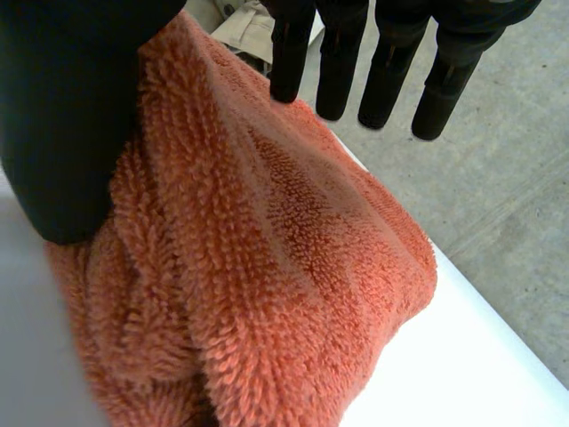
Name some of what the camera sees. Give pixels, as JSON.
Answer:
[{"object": "towel", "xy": [294, 250]}]

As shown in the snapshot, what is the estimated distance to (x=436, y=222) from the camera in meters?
0.628

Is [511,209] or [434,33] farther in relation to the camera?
[434,33]

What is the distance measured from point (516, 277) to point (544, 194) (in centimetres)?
13.7

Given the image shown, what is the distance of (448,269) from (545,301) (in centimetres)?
15.6

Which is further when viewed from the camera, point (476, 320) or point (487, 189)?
point (487, 189)

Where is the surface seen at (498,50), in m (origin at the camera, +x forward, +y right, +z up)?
(0.603, 0.377, 0.279)

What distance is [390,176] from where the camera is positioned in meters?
0.690

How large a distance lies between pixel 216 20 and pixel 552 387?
0.647m

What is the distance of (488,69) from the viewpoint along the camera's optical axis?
60.9 cm

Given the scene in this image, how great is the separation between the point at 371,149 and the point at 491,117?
218 millimetres

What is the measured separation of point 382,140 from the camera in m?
0.710

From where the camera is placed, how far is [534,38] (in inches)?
22.57

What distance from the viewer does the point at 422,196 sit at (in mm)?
648

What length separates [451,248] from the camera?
607 millimetres

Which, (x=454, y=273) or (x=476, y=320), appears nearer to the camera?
(x=476, y=320)

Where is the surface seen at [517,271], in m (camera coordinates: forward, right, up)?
(0.545, 0.371, -0.096)

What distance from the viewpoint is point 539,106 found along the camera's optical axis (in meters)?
0.557
